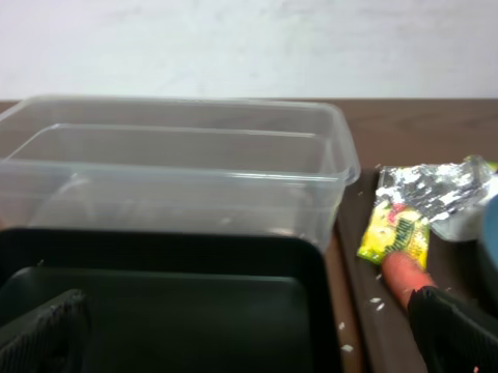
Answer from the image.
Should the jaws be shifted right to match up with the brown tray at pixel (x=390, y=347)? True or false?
True

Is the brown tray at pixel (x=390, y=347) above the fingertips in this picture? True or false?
False

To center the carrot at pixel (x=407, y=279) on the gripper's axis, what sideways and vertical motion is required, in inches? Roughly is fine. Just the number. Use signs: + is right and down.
(5, 4)

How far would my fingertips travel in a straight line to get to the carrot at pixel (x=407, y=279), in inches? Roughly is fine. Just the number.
8

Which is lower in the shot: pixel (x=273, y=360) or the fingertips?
Pixel (x=273, y=360)

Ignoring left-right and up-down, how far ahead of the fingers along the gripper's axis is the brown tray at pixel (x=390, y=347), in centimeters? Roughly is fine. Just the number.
9

